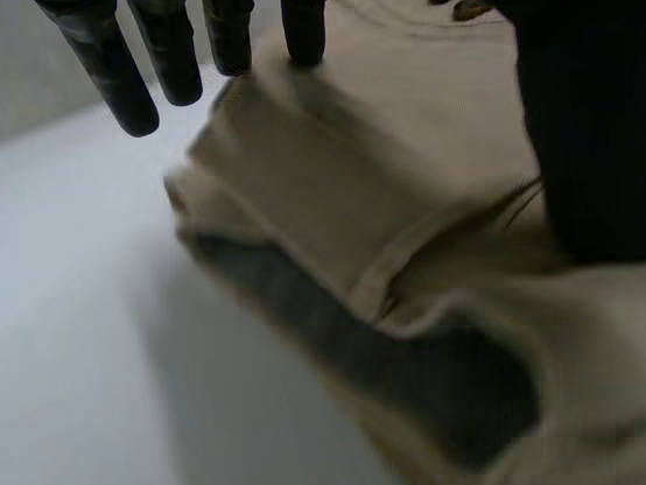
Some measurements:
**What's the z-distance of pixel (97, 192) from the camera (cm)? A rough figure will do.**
45

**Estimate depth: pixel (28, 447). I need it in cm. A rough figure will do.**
28

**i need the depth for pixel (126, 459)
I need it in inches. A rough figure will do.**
11

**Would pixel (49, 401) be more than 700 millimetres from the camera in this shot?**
No.

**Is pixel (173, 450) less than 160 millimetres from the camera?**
No.

